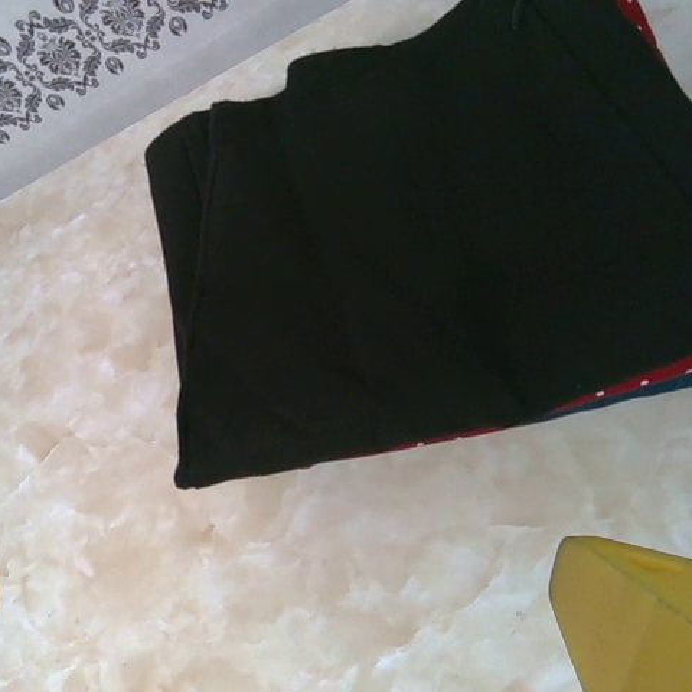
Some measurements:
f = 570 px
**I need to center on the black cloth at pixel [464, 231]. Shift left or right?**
The answer is right.

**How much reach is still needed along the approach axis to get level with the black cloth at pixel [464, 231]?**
That'd be 6.3 inches.

